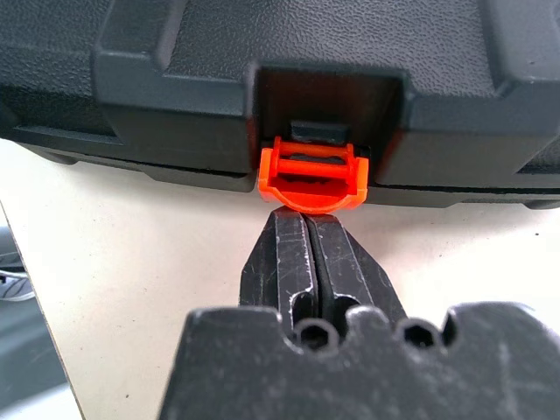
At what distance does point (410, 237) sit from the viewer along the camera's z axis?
133 mm

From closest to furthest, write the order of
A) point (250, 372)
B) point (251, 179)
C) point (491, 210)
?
point (250, 372), point (251, 179), point (491, 210)

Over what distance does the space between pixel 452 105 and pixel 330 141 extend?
0.030 m

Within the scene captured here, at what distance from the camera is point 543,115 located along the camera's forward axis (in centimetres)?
7.2

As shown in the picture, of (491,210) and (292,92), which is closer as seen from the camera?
(292,92)

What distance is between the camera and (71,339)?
0.122 metres

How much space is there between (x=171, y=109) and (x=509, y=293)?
133 mm

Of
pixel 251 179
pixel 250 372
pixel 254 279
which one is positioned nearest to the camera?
pixel 250 372

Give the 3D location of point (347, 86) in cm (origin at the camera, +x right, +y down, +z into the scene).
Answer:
(1.6, -2.7, 7.8)

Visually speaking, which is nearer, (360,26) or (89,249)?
(360,26)

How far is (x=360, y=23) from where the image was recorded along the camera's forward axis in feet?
0.257

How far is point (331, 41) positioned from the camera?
0.077 metres

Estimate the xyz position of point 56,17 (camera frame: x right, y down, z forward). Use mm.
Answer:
(-55, -47, 86)

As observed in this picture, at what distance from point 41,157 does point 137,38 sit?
96 millimetres

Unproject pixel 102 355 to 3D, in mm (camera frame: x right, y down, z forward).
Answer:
(-62, 52, 121)

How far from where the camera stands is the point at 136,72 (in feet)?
0.245

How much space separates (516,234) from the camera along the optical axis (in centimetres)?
13.5

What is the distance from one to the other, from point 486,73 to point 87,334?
0.470ft

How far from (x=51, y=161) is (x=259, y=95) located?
108 millimetres

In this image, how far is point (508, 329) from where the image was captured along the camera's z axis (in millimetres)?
47

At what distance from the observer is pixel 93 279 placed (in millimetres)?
129

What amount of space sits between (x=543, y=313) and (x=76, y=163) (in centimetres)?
19.0

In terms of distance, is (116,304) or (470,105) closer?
(470,105)
